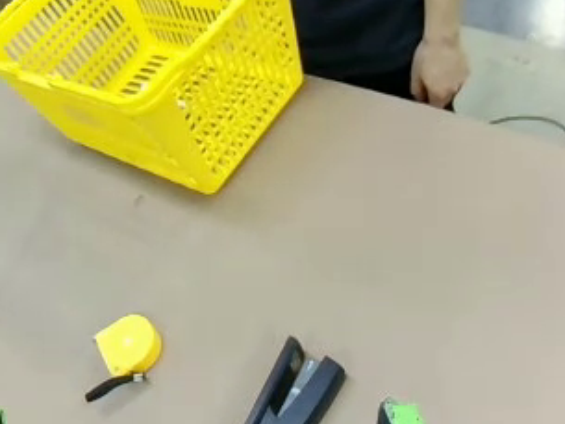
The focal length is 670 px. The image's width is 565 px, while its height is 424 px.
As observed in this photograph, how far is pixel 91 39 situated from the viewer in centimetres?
86.9

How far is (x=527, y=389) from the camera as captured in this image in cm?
50.6

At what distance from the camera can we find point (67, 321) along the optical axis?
2.278 feet

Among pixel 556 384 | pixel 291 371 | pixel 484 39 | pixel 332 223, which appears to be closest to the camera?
pixel 556 384

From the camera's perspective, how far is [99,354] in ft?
2.15

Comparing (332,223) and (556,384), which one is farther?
(332,223)

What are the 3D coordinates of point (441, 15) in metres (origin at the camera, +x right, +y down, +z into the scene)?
(0.215, -0.256, 0.851)

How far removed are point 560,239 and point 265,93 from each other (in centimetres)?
34.4

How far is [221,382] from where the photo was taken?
0.60 meters

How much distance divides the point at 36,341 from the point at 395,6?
0.63 metres

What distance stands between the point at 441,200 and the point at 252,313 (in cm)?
21.0

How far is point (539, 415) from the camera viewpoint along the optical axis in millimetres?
491

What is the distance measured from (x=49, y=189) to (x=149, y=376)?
0.34 metres

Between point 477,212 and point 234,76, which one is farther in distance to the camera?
point 234,76

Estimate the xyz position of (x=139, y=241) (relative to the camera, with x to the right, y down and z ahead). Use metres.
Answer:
(-0.157, 0.033, 0.732)

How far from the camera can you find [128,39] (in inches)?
35.89

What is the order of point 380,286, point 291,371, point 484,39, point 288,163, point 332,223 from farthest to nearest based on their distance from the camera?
point 484,39 → point 288,163 → point 332,223 → point 380,286 → point 291,371

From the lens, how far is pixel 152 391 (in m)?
0.61

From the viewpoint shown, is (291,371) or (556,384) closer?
(556,384)

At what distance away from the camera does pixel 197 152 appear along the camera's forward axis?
0.67 m

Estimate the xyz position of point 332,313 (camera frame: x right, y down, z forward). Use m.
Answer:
(0.046, 0.092, 0.606)

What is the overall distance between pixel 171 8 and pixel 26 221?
1.103ft

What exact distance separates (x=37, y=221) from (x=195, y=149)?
0.896 feet
